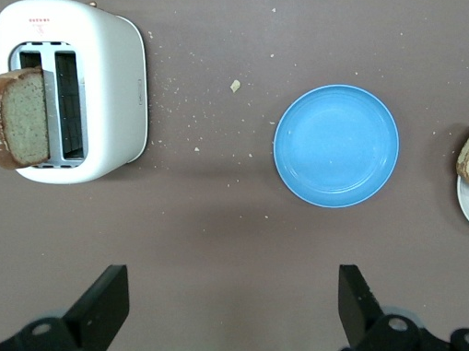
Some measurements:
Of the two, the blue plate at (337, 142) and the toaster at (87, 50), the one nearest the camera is the toaster.
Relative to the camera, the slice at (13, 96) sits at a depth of 14.5in.
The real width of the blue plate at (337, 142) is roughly 7.8in.
